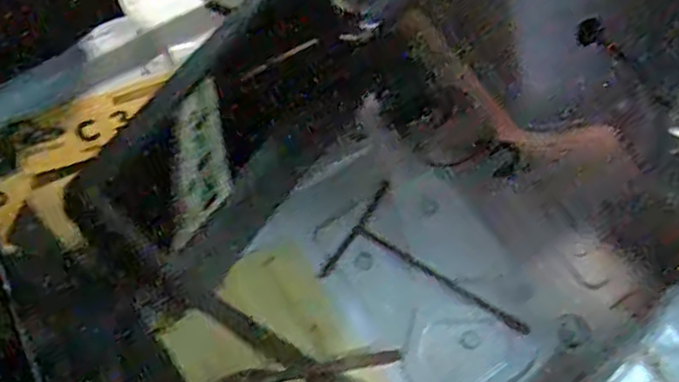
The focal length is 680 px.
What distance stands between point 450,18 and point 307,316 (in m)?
0.501

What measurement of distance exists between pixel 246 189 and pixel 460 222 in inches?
13.20

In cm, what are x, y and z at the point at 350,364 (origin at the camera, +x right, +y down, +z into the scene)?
(1.6, 25.2, 99.0)

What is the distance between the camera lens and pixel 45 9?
1019 mm

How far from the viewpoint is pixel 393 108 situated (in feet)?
3.540

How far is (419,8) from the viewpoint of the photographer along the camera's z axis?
1096 mm

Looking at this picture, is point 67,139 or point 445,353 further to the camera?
point 67,139

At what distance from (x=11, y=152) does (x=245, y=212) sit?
1.234 feet

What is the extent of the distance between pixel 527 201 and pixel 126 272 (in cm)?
62.8

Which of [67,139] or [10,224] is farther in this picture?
[67,139]

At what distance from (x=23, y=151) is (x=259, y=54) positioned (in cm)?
40.4

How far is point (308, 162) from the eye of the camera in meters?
1.081

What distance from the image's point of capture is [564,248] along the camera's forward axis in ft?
3.462

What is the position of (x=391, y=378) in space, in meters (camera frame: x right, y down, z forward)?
(0.074, 0.270, 0.979)

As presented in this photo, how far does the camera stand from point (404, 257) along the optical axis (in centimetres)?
104.7

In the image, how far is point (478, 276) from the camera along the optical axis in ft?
3.361

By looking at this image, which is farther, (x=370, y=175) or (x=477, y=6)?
(x=370, y=175)

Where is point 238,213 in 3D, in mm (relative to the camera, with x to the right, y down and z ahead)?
(-156, 34, 1055)

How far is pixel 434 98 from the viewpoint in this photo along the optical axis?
116.6 centimetres

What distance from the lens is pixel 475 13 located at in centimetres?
100.0

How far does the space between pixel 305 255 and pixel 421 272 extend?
18.3 centimetres
